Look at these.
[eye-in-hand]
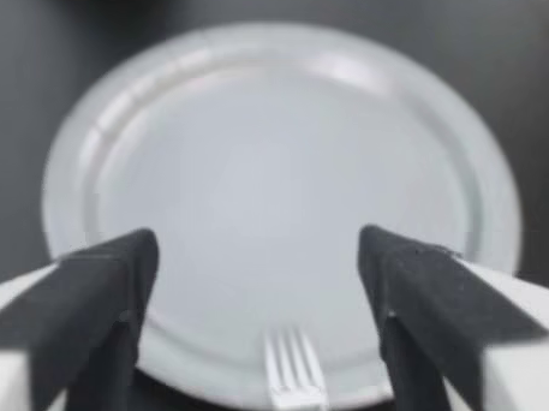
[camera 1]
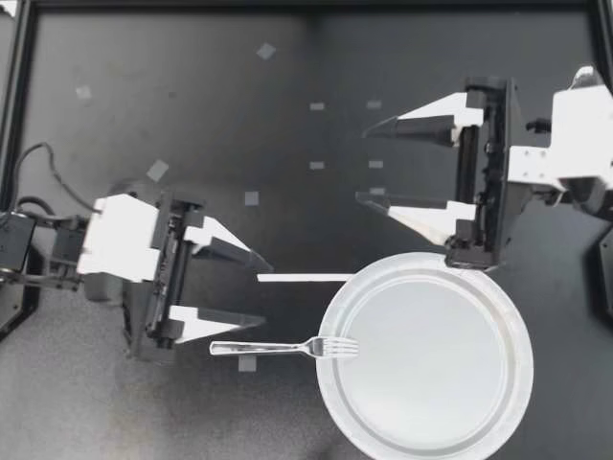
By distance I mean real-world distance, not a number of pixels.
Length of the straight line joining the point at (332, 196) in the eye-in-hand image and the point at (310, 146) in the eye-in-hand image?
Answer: 39 mm
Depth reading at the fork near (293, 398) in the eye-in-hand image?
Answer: 357 mm
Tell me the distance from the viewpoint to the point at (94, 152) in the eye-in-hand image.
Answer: 445 mm
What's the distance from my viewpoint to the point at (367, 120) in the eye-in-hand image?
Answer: 477 mm
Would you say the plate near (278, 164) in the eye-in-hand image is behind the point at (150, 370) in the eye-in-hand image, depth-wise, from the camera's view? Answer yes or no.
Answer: yes
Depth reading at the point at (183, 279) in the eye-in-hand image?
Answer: 405 mm
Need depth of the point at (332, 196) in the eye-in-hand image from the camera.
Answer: 441 mm
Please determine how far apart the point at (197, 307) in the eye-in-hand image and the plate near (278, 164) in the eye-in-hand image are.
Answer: 105 mm
